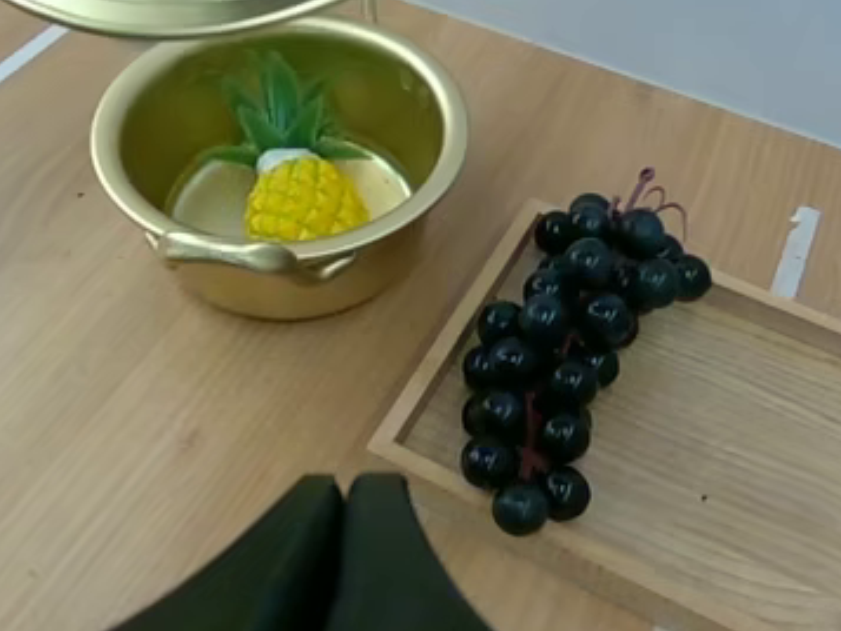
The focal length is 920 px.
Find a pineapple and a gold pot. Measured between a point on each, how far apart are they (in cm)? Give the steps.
Pineapple: at (302, 198), depth ~ 40.7 cm
Gold pot: at (396, 104), depth ~ 46.0 cm
Offset in the image plane ~ 6.4 cm
Depth offset = 46.0 - 40.7 = 5.3 cm
Straight-line distance = sqrt(offset in the image plane**2 + depth offset**2) = sqrt(6.4**2 + 5.3**2) = 8.3 cm
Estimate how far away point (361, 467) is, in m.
0.382
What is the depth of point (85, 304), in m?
0.430
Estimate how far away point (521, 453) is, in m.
0.352
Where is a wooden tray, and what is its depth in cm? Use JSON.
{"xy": [837, 507], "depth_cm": 37.2}
